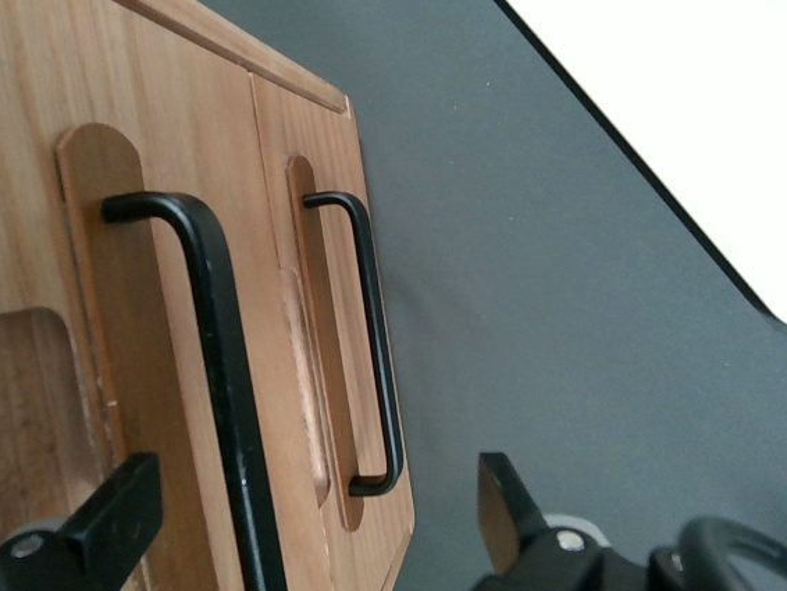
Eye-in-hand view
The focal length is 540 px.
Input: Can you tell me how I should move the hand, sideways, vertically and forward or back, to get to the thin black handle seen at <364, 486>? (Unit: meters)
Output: 0.018 m to the right, 0.081 m down, 0.136 m forward.
